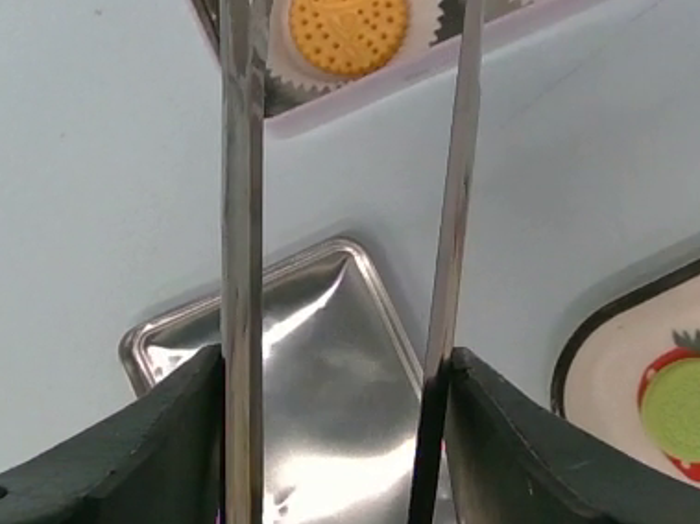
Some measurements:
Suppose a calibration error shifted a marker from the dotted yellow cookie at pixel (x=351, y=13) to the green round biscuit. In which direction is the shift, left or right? right
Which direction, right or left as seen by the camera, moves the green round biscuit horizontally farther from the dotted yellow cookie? right
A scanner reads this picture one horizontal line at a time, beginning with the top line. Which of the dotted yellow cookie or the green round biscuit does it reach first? the dotted yellow cookie
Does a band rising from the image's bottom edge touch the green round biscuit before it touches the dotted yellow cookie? yes
